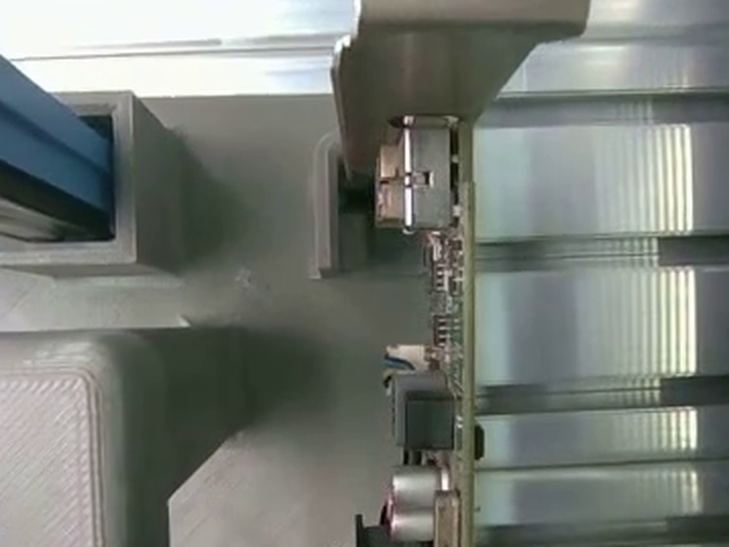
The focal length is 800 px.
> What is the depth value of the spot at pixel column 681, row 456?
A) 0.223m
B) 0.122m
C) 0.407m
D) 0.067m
A
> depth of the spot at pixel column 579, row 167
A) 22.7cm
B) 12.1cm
A
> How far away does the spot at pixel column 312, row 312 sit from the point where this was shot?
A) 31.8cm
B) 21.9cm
B
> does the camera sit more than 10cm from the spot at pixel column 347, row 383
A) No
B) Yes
B
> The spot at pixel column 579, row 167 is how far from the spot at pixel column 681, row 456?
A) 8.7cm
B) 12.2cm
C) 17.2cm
A
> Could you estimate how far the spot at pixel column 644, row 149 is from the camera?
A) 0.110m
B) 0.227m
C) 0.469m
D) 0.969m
B
